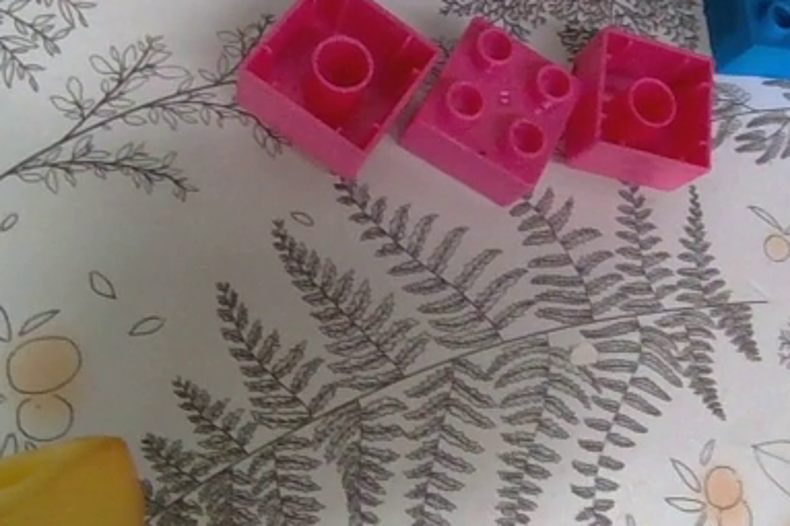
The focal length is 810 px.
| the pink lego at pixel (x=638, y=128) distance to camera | 19.6 cm |
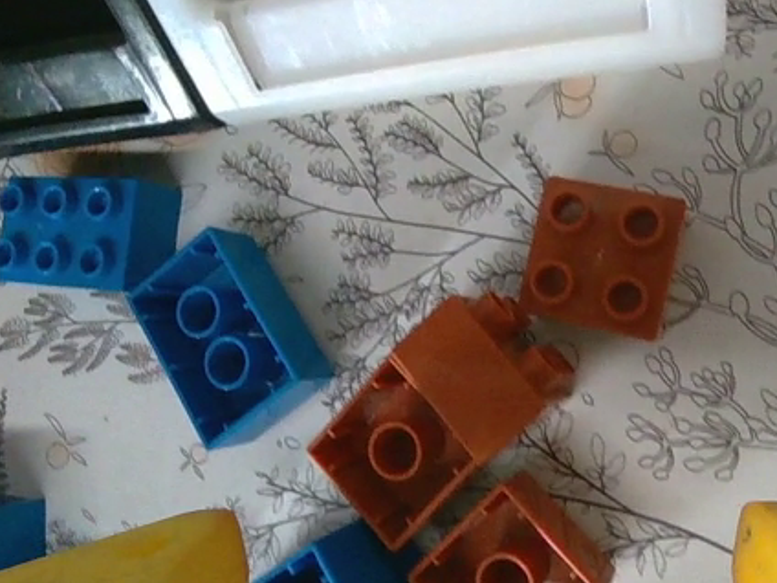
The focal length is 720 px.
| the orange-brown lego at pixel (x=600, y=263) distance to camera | 15.6 cm |
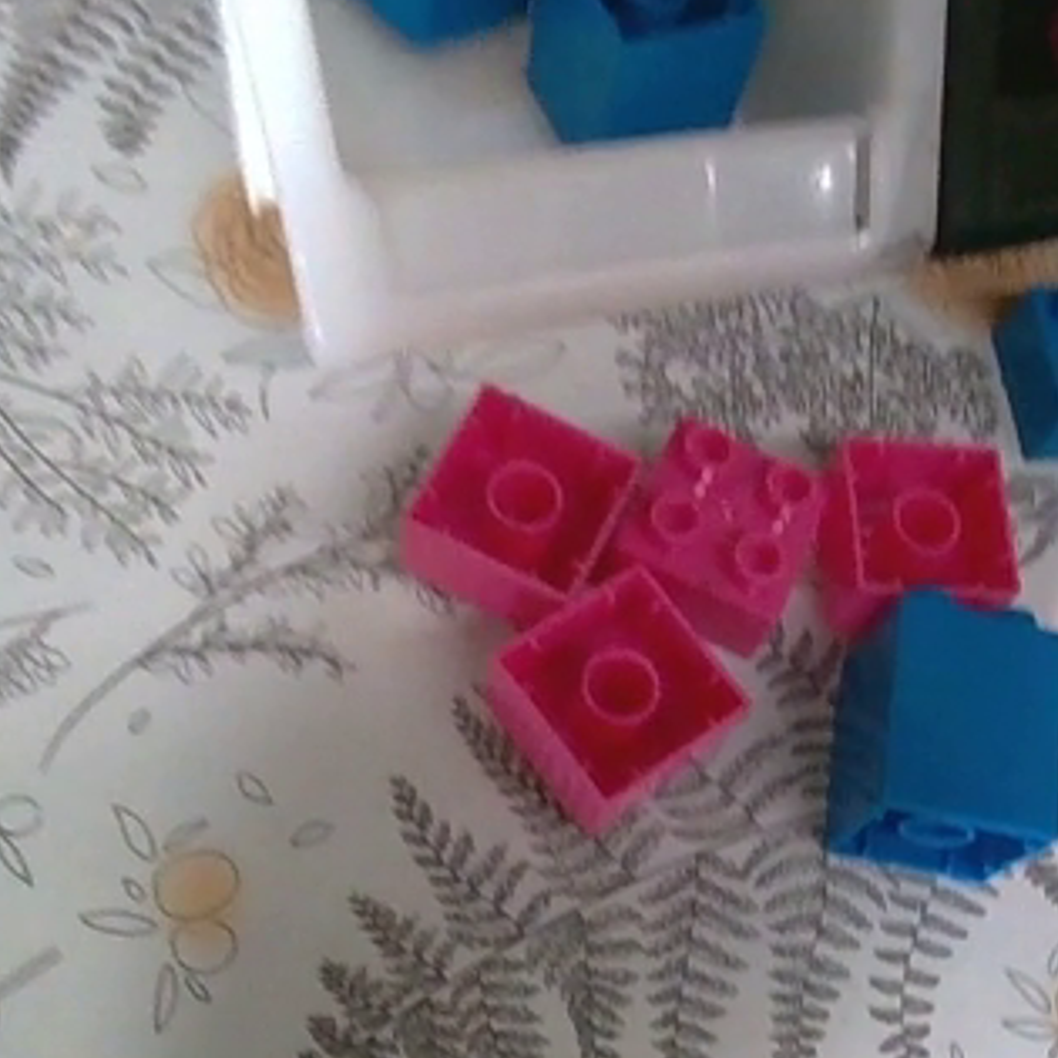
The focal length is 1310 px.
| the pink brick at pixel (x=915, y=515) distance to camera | 24.5 cm |
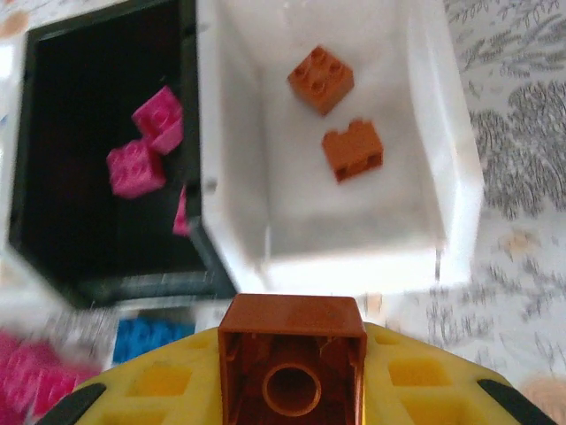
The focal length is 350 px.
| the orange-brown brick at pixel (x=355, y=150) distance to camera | 19.6 cm |
